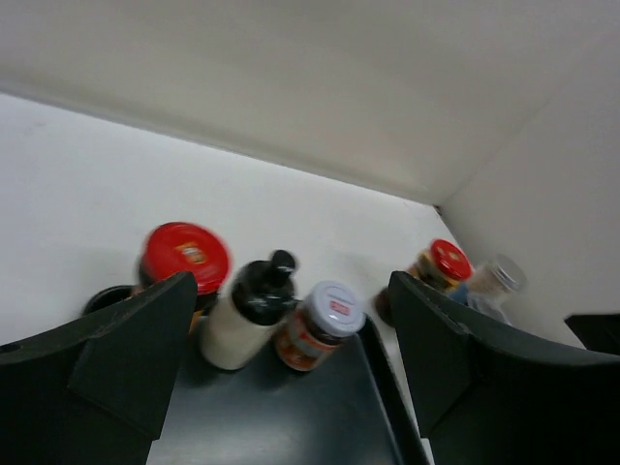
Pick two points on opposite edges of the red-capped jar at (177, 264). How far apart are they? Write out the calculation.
Actual size ~ 6.3 cm
Edges: (145, 241), (217, 292)
Size in the image = sqrt((217 - 145)**2 + (292 - 241)**2) = 88 px
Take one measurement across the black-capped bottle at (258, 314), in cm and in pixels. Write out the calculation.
Actual size ~ 4.9 cm
Edges: (231, 293), (275, 327)
Size in the image = sqrt((275 - 231)**2 + (327 - 293)**2) = 56 px
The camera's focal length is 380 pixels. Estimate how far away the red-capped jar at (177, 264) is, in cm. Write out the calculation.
Distance = focal length * actual size / size in the image = 380 * 6.3 / 88 = 27.2 cm
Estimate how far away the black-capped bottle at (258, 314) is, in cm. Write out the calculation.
Distance = focal length * actual size / size in the image = 380 * 4.9 / 56 = 33.3 cm
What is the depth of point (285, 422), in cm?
37.4
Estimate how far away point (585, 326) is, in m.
0.370
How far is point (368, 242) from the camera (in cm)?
66.7
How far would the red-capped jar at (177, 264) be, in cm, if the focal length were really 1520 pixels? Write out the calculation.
Distance = focal length * actual size / size in the image = 1520 * 6.3 / 88 = 108.8 cm
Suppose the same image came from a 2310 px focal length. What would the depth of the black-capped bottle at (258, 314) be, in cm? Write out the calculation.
Distance = focal length * actual size / size in the image = 2310 * 4.9 / 56 = 202.1 cm
